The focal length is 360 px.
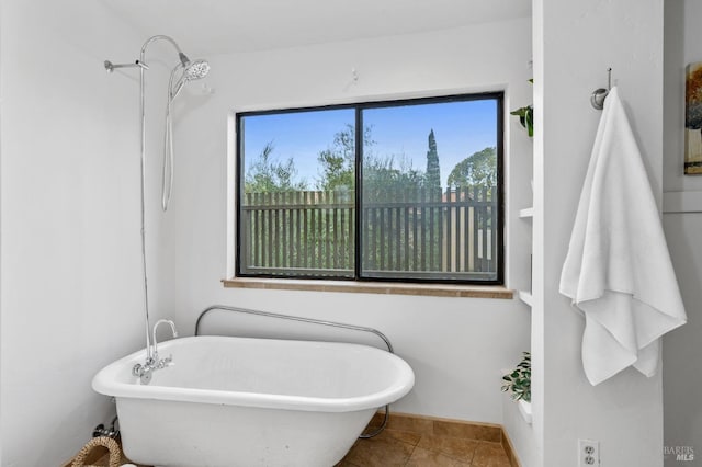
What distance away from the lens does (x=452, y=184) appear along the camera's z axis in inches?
92.7

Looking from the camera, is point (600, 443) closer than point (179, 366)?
Yes

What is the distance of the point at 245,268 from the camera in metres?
2.70

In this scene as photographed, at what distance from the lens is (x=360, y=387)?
2.07m

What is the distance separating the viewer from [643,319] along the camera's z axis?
4.24ft

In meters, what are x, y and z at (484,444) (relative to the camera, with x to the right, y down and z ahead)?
(0.76, 1.21, 2.08)

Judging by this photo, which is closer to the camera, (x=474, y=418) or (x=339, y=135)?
(x=474, y=418)

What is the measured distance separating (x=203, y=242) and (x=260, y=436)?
1.45 metres

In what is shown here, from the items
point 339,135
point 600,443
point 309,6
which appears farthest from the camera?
point 339,135

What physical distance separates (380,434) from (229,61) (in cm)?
264

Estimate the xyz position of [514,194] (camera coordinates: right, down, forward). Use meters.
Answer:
(0.95, -0.23, 2.11)

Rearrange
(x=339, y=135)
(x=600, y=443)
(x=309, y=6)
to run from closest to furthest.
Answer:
(x=600, y=443) < (x=309, y=6) < (x=339, y=135)

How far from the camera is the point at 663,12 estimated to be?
1.41 metres

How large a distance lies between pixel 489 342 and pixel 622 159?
1232mm

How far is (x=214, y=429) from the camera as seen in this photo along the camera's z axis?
1612 millimetres

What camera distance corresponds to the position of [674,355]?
59.2 inches

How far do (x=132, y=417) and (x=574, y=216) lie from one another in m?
2.13

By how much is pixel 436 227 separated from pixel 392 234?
29 cm

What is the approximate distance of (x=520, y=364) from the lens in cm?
192

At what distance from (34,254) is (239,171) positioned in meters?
1.35

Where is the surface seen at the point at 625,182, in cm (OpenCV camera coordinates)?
(99, -18, 130)

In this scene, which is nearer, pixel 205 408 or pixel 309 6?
pixel 205 408

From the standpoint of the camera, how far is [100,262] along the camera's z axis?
1.99 m
